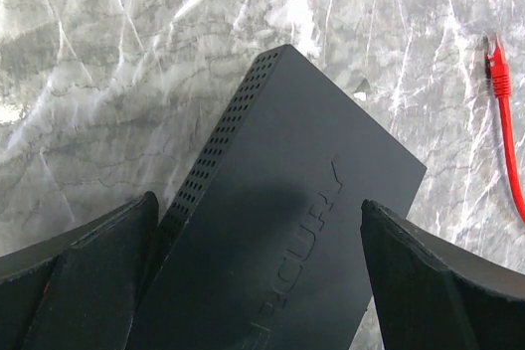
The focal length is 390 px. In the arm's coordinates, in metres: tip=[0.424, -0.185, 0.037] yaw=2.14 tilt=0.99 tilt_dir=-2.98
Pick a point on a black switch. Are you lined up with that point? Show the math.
Black switch: pixel (284, 249)
Spot straight below the gripper: (257, 206)
Gap right in the image ≈ 0.010 m
Gap up in the image ≈ -0.017 m
Image right, in the arm's axes = (cos(yaw), sin(yaw)) = (cos(2.14), sin(2.14)) = (-0.539, 0.842)
Image up, in the arm's axes = (-sin(yaw), cos(yaw)) = (-0.842, -0.539)
Move = gap right · image right + gap up · image up = 0.010 · (-0.539, 0.842) + (-0.017) · (-0.842, -0.539) = (0.009, 0.018) m
New position = tip + move = (0.424, -0.185) + (0.009, 0.018) = (0.433, -0.167) m
Distance to move = √(0.009² + 0.018²) = 0.02012 m
Lined up (within 0.02 m)? 0.02012 ≥ 0.02, so no
